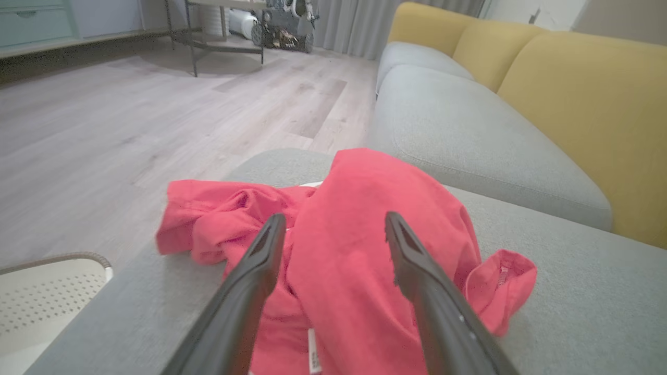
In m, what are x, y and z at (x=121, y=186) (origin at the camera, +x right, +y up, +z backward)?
(-0.678, 0.041, -0.792)

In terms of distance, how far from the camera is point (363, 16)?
3035 millimetres

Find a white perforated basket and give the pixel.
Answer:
[47, 297]

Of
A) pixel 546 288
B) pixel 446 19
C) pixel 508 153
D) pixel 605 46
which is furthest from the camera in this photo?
pixel 446 19

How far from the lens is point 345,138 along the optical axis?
131.4 centimetres

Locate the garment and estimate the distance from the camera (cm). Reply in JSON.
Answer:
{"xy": [365, 229], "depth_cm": 17.6}

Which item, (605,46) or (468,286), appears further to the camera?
(605,46)

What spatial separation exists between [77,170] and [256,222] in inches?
39.92

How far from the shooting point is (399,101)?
81.8cm

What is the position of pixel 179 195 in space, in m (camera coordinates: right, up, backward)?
(-0.120, 0.003, -0.197)

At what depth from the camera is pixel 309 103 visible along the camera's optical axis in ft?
5.312

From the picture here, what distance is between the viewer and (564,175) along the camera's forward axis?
574 mm

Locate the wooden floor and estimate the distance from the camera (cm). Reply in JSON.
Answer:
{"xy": [131, 120], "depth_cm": 109.6}

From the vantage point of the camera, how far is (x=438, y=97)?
33.49 inches

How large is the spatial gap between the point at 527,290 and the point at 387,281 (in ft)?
0.403

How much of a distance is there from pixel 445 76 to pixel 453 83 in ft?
0.498

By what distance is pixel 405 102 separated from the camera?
0.802 meters

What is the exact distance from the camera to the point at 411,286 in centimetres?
7.9

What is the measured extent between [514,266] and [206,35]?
3339 mm

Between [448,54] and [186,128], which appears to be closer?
[186,128]
